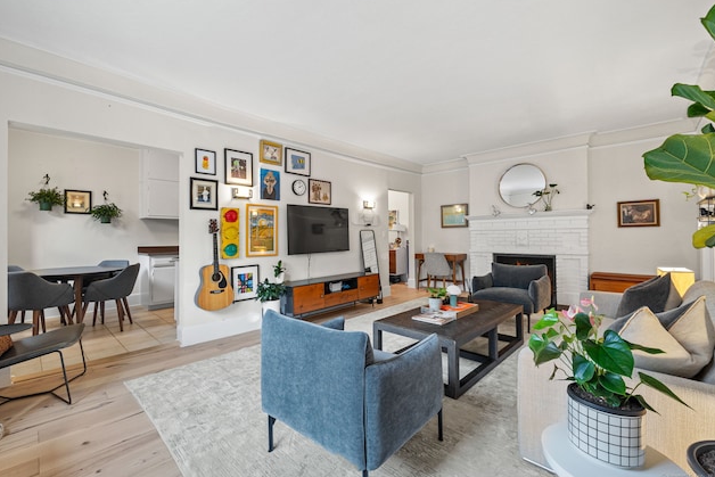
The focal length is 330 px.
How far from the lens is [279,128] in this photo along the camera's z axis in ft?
14.2

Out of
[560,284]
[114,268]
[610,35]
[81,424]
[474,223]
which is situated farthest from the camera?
[474,223]

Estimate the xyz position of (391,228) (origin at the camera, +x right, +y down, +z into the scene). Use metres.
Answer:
(0.89, -0.27, 8.66)

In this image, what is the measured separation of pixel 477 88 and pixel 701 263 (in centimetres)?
381

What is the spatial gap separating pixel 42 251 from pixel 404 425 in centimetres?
555

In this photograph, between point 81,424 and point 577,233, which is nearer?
point 81,424

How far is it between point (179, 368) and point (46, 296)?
1749mm

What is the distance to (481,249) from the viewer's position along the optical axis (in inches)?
235

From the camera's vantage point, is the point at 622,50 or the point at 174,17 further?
the point at 622,50

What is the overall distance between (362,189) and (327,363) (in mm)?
4495

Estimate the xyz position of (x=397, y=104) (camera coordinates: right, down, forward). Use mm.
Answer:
(468, -1557, 3770)

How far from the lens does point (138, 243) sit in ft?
17.7

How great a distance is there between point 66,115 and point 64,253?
114 inches

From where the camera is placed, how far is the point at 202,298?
3590 mm

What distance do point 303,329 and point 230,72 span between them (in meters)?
2.60

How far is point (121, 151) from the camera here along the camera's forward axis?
5276mm

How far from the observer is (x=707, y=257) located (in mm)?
3958

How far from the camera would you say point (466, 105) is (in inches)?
150

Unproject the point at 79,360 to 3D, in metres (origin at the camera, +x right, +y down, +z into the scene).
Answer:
(-2.63, 1.15, 3.08)

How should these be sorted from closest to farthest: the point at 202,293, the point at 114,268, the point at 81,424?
the point at 81,424
the point at 202,293
the point at 114,268

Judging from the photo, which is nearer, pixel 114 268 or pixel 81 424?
pixel 81 424

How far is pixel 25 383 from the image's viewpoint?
2627 mm

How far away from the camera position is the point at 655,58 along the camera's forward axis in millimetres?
2836
